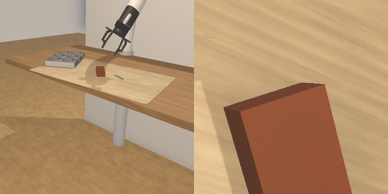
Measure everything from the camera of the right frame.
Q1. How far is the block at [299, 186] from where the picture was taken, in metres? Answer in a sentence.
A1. The distance from the camera to the block at [299, 186] is 0.200 metres.

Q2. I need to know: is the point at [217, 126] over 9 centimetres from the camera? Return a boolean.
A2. true

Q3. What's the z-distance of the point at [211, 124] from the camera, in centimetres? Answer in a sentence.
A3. Along the camera's viewing axis, the point at [211, 124] is 20.9 centimetres out.

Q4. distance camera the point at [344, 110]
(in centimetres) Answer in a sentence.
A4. The point at [344, 110] appears at a camera distance of 23.2 centimetres.

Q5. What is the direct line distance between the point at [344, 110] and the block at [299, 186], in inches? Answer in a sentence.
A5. The real-world distance between the point at [344, 110] and the block at [299, 186] is approximately 1.9 inches.

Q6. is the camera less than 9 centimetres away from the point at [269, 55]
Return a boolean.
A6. false

